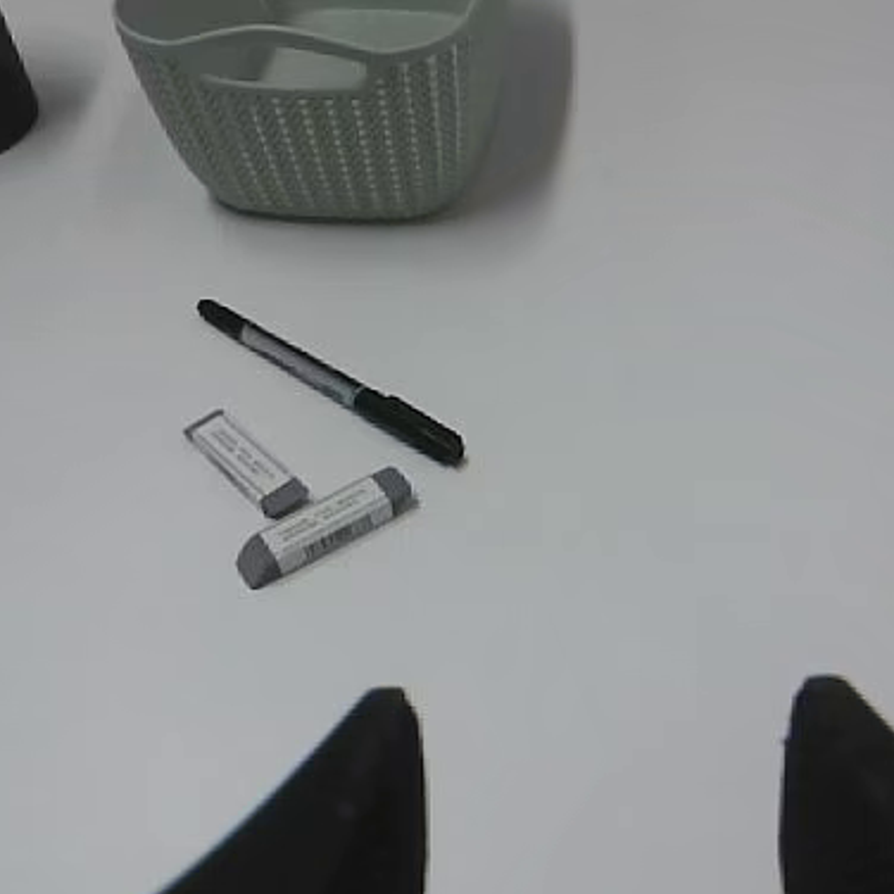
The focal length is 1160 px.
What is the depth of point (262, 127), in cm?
47.5
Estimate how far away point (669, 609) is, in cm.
40.1
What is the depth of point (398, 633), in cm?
39.5
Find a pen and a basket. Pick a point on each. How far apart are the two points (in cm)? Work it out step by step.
Pen: pixel (329, 381), depth: about 45.5 cm
Basket: pixel (312, 105), depth: about 46.5 cm
Difference in the image plane: about 11.1 cm
Depth difference = 46.5 - 45.5 = 1.0 cm
Straight-line distance = sqrt(difference in the image plane^2 + depth difference^2) = sqrt(11.1^2 + 1.0^2) = 11.1 cm
